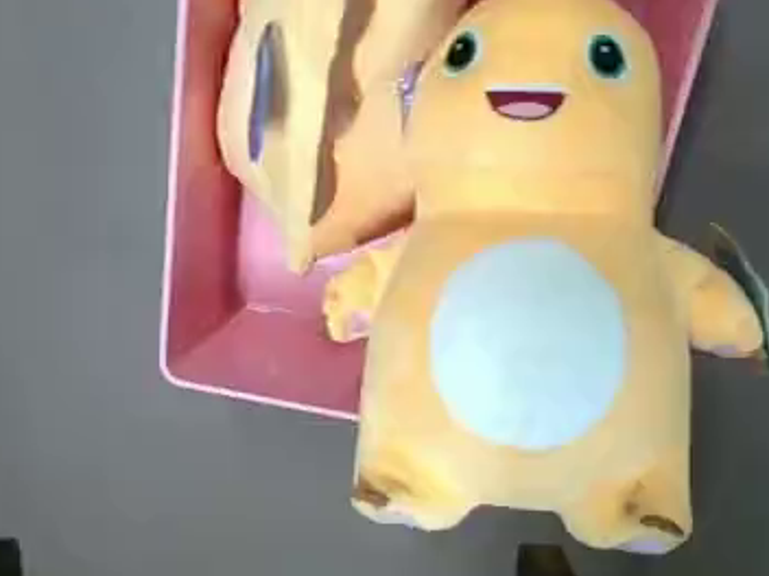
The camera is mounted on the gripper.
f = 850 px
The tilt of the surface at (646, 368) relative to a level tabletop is 47°.
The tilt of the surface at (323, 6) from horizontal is 19°.
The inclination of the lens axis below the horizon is 67°.
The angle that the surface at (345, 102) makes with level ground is 24°.
